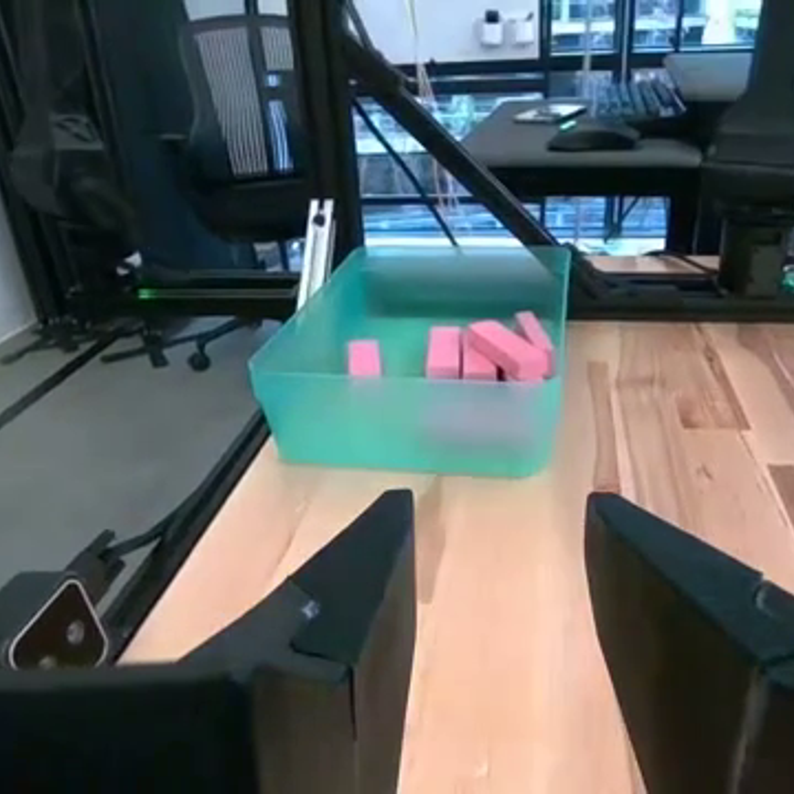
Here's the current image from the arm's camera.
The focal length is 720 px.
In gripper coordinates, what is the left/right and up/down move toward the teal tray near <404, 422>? Go 3.8 cm left and 10.4 cm down.
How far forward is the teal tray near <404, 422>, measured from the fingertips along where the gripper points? 28.7 cm.
